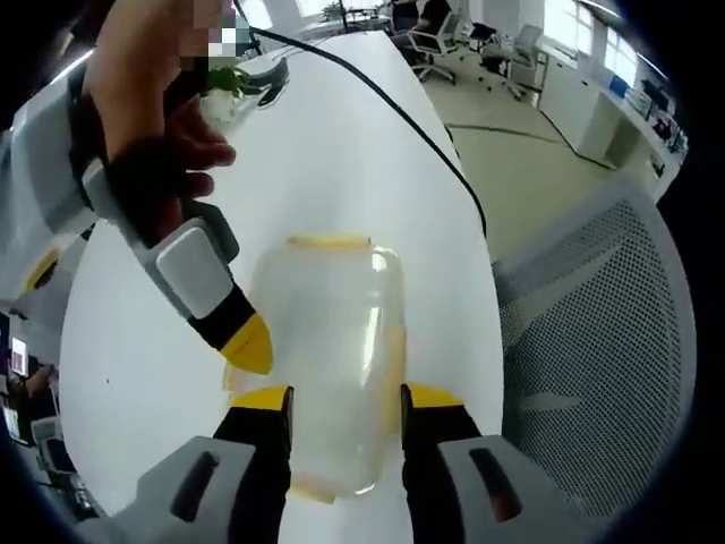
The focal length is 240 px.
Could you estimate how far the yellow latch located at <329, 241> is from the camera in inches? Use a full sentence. The estimated depth of the yellow latch located at <329, 241> from the camera is 10.5 inches.
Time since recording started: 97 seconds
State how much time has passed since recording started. 97 seconds have passed since recording started.
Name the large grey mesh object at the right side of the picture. It is the mesh back of an office chair.
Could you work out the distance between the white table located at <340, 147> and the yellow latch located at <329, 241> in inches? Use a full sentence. The segment joining the white table located at <340, 147> and the yellow latch located at <329, 241> has a length of 6.9 inches.
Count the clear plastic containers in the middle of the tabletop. One container.
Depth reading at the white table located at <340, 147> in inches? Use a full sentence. From the look of it, the white table located at <340, 147> is 13.3 inches from the camera.
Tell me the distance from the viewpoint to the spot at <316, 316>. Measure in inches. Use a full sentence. Measured from the camera, the spot at <316, 316> is 9.1 inches away.
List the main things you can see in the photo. In view are a white table, a clear container, grippers with yellow tips, a person's hand, a black cable, a green plant, office chairs, white cabinets and windows.
